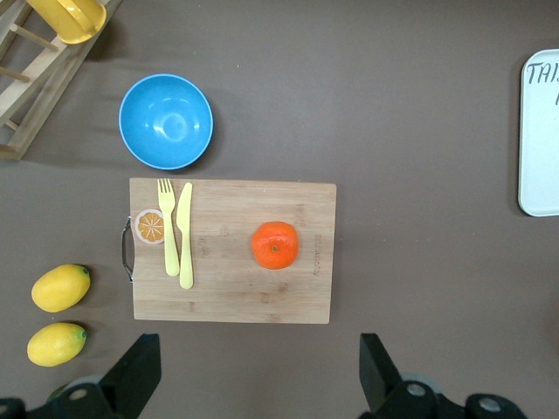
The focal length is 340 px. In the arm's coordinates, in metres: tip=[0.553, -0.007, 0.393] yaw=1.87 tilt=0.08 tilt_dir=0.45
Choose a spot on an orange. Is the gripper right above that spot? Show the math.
Orange: at (274, 243)
Spot straight below the gripper: (273, 212)
Error right in the image ≈ 0.002 m
Error up in the image ≈ -0.037 m
Image right, in the arm's axes = (cos(yaw), sin(yaw)) = (cos(1.87), sin(1.87)) = (-0.295, 0.956)
Image up, in the arm's axes = (-sin(yaw), cos(yaw)) = (-0.956, -0.295)
Move = error right × image right + error up × image up = 0.002 × (-0.295, 0.956) + (-0.037) × (-0.956, -0.295) = (0.035, 0.013) m
New position = tip + move = (0.553, -0.007) + (0.035, 0.013) = (0.588, 0.006) m
Distance to move = √(0.035² + 0.013²) = 0.037 m
Lined up (within 0.02 m)? 0.037 ≥ 0.02, so no
